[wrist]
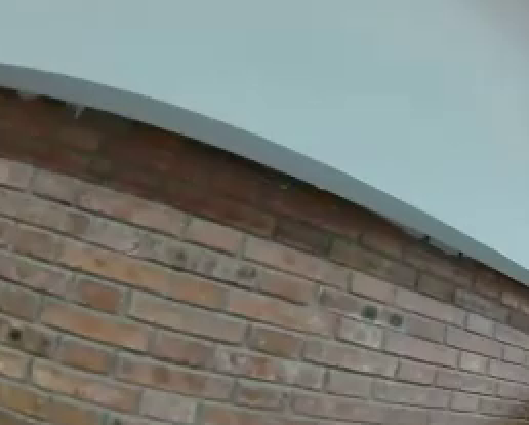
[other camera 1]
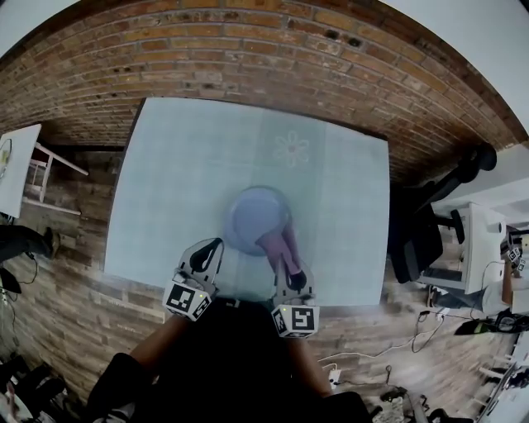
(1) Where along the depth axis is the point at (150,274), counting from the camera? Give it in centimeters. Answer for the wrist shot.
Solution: Around 65.1 centimetres.
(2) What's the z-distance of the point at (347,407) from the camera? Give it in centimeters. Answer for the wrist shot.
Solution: Depth: 58.1 centimetres.
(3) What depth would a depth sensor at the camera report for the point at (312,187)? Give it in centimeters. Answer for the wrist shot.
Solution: Roughly 74.7 centimetres.
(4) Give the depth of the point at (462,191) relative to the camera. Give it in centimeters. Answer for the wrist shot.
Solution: It's roughly 64.2 centimetres from the lens.
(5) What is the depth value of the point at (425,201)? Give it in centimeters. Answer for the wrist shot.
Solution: I'd say 61.7 centimetres.
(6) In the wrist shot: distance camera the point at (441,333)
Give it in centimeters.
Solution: The point at (441,333) sits about 66.1 centimetres away.
